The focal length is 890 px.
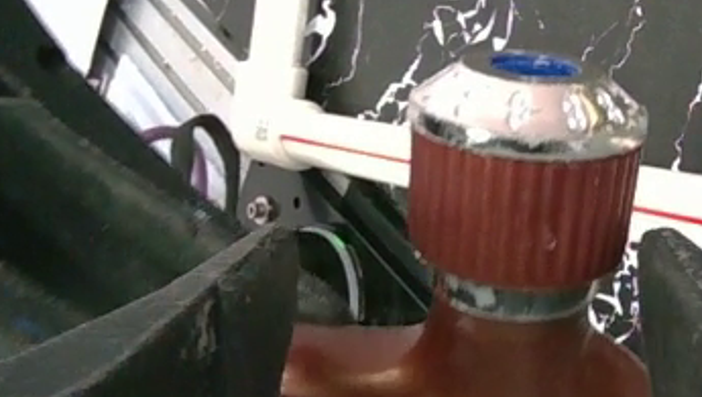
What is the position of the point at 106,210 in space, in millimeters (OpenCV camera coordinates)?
(-43, 2, 169)

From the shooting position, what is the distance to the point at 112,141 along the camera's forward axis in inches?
6.88

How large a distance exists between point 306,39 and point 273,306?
327 mm

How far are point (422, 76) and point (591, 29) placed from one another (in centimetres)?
9.4

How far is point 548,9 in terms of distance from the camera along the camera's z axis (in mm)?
327

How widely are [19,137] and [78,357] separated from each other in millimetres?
82

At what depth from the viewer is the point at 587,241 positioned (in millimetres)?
131

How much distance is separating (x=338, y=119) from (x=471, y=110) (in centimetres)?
26.8

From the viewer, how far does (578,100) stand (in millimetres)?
129

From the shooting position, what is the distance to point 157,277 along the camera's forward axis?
0.169 meters

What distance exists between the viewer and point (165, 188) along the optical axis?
0.174 meters

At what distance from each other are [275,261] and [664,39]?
0.642 feet

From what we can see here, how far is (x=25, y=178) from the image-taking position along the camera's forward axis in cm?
16.9

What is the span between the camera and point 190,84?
0.562 meters

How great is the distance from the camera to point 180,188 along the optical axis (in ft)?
0.576

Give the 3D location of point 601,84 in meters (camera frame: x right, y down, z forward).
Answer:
(0.039, -0.018, 0.133)

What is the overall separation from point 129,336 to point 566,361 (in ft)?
0.239

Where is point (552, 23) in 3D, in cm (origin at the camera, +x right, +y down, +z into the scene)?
(7.7, -6.7, 32.6)
